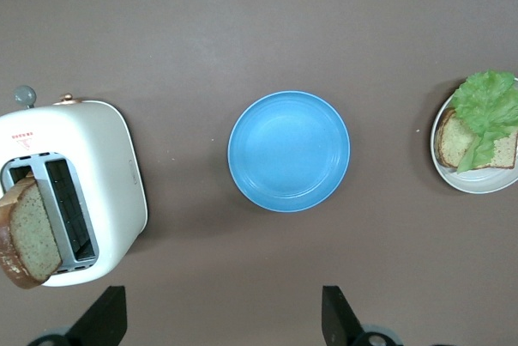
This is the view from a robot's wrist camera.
To centre the toaster in the frame, would a right or left pan of the camera help?
=> left
Suppose the image were accidentally flipped left-to-right. On which side of centre would the toaster then be, right or left?
=> right
